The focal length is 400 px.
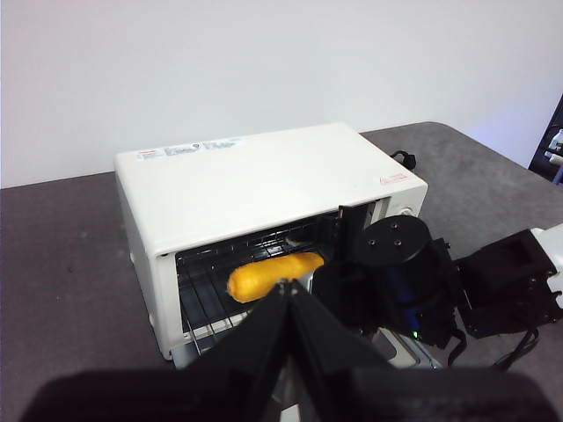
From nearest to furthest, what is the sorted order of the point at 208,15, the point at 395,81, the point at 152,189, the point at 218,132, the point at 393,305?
the point at 393,305 < the point at 152,189 < the point at 208,15 < the point at 218,132 < the point at 395,81

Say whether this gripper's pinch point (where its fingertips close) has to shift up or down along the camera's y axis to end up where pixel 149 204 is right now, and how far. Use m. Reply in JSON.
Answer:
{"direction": "up", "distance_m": 0.037}

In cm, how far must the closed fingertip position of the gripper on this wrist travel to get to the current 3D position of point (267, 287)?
35.4

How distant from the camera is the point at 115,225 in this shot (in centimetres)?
70.9

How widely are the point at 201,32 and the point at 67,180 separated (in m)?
0.40

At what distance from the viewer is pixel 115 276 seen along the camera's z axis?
0.61 m

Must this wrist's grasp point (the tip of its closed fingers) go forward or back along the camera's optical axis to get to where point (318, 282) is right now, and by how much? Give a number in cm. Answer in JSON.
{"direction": "forward", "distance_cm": 21.2}

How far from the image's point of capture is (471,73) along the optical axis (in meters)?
1.13

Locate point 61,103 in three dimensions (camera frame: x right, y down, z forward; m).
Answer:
(-0.409, -0.196, 0.724)

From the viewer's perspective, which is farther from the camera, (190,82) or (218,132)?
(218,132)

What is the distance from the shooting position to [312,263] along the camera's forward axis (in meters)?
0.51

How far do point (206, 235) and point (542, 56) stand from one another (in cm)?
129.5

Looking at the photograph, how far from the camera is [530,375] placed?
51.7 cm

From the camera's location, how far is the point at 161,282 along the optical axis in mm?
404

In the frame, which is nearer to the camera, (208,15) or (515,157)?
(208,15)

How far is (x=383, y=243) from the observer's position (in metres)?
0.30

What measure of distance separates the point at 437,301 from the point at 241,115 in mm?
693

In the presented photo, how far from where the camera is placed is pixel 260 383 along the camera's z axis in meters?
0.08

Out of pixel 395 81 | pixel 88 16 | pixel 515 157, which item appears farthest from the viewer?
pixel 515 157

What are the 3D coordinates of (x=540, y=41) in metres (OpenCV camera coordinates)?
(0.748, -0.505, 1.186)

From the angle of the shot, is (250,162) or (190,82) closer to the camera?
(250,162)

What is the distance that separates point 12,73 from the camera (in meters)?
0.67

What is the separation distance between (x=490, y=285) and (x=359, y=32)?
2.488 feet

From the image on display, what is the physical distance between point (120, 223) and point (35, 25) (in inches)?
13.62

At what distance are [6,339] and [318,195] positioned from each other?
43.9 centimetres

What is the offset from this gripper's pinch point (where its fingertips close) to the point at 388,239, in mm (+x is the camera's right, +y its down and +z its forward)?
(75, -8, 178)

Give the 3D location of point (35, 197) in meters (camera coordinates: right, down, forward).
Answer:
(-0.475, -0.027, 0.755)
